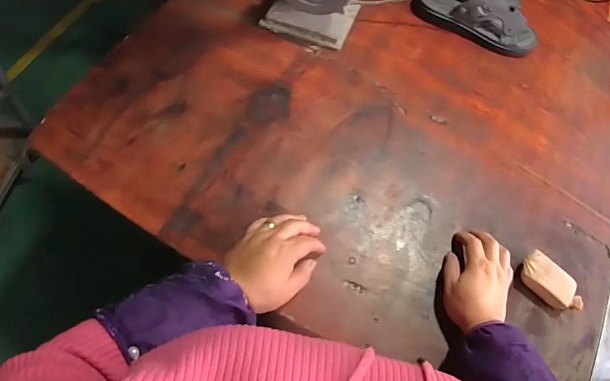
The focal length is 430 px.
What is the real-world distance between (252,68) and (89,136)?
267 millimetres

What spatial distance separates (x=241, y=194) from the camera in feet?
1.817

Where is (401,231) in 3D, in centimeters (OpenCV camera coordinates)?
(12.8, 5.5, 56.0)

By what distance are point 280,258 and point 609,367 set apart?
0.529 m

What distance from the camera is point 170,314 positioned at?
0.378 m

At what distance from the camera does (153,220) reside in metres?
0.514

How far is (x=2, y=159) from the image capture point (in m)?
1.066

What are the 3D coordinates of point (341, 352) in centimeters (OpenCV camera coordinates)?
(2.7, 12.8, 32.0)

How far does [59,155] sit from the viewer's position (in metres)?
0.533

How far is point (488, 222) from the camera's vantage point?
58.0 centimetres

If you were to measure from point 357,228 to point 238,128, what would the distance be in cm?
21.6

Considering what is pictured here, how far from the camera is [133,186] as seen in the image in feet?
1.739

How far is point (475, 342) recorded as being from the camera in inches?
17.24

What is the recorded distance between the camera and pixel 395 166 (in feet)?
1.974

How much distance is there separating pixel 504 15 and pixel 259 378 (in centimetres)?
77.1

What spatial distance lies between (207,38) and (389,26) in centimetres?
32.4

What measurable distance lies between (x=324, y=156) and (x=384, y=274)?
0.594ft

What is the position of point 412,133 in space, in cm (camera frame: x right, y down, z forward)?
(16.2, -8.6, 63.1)
